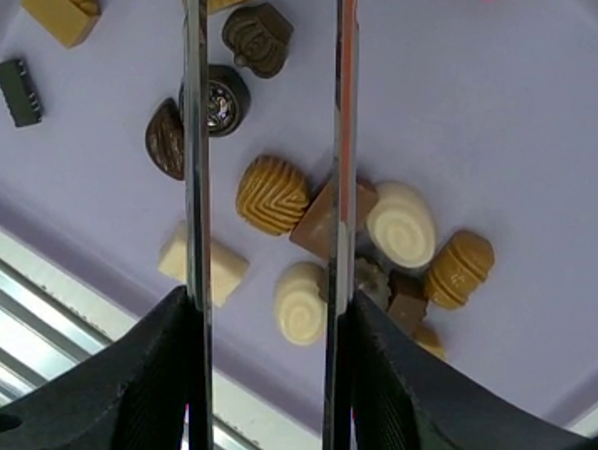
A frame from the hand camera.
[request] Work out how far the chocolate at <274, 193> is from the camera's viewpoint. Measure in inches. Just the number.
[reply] 10
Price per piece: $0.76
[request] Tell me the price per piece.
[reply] $0.76 per piece
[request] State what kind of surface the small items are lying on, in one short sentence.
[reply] They are lying on a smooth, pale purple surface.
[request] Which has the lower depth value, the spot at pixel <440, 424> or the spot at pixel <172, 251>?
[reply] spot at pixel <440, 424>
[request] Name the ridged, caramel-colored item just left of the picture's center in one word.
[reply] Chocolate
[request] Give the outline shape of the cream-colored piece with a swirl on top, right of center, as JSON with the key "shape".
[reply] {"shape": "oval"}
